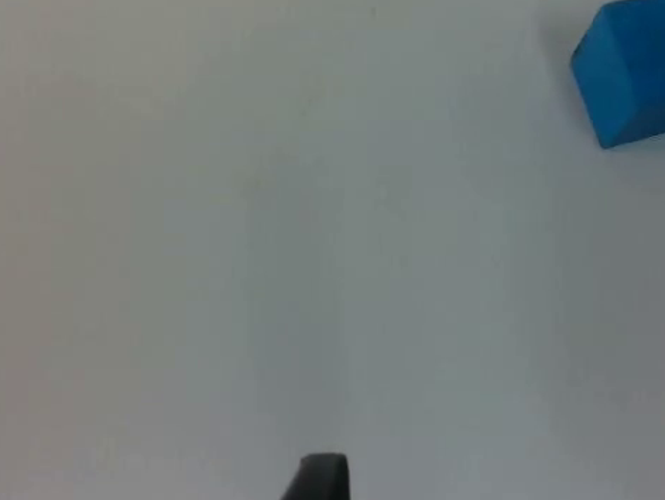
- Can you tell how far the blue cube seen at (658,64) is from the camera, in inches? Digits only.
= 14.5
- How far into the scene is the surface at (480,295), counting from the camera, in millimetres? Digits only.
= 388
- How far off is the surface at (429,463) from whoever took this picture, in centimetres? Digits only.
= 36.5
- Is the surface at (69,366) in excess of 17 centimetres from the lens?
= Yes.
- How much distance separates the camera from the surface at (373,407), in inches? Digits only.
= 14.6
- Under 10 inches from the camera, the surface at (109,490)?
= No.
